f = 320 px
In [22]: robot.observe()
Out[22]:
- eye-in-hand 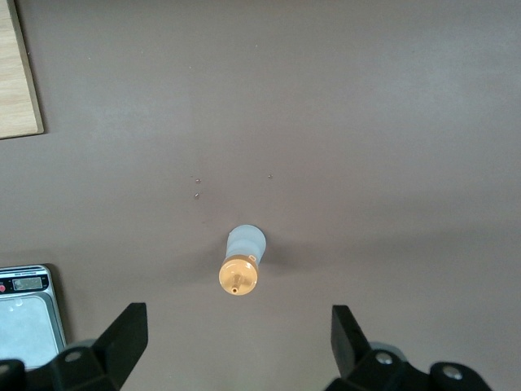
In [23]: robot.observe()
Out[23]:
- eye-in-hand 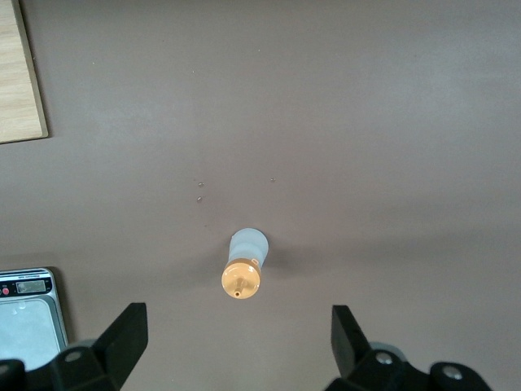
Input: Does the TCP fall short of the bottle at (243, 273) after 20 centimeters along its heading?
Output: Yep.
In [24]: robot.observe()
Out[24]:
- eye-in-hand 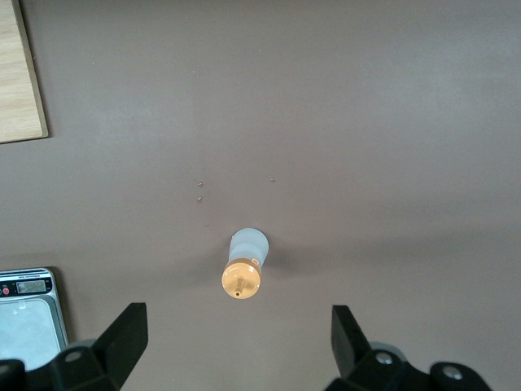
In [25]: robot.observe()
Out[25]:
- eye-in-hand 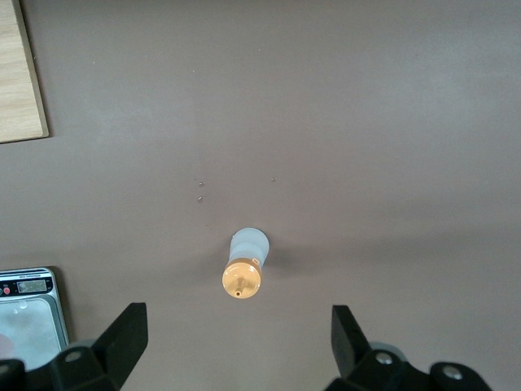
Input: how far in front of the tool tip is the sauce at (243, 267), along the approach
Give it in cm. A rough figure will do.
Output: 25 centimeters.
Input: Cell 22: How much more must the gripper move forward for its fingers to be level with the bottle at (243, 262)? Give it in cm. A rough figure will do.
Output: 25 centimeters.
